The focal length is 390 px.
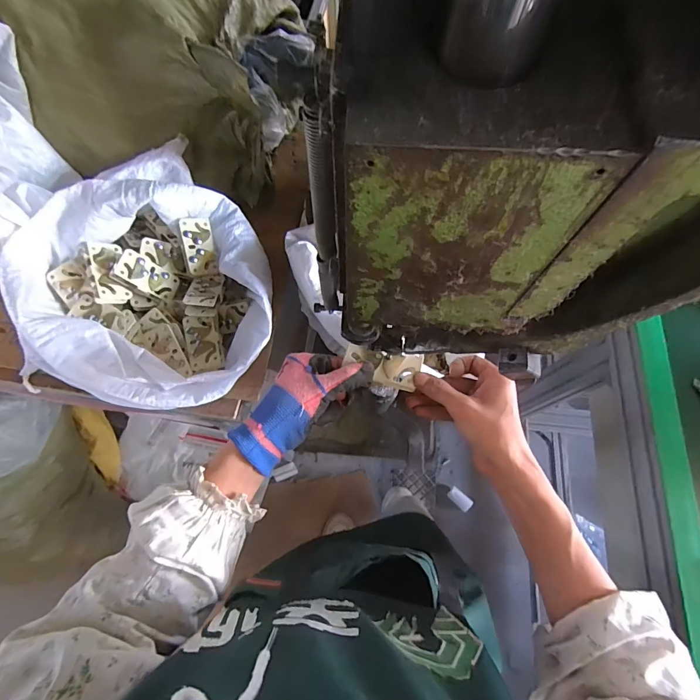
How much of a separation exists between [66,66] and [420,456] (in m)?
1.182

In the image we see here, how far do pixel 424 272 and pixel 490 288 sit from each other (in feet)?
0.110

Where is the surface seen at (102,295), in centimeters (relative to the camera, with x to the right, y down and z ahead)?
(-32.0, -7.1, 50.9)

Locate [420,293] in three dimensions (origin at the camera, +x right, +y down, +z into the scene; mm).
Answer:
(33, -26, 182)

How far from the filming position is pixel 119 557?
0.328 m

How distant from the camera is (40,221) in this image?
49.2 cm

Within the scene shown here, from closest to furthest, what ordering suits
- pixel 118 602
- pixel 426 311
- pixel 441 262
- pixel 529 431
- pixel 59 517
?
pixel 441 262 < pixel 426 311 < pixel 118 602 < pixel 59 517 < pixel 529 431

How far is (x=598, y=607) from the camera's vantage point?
0.289 meters

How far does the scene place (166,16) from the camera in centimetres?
57.7

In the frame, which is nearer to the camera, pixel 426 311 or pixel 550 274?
pixel 550 274

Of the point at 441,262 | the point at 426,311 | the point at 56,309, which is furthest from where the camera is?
the point at 56,309

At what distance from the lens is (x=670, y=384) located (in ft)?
2.025

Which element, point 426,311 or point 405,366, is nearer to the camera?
point 426,311

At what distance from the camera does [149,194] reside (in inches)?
19.61

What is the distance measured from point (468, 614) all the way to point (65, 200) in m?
0.724

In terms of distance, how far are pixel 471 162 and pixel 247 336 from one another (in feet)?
1.486

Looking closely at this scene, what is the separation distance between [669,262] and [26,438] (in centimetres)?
119.9

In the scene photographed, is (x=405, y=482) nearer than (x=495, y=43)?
No

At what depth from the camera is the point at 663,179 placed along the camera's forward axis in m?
0.112

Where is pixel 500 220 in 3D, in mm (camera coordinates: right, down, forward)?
(51, -44, 133)

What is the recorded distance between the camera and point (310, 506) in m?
1.318

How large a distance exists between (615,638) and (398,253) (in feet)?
1.041

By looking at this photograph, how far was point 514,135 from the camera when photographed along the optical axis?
0.348ft
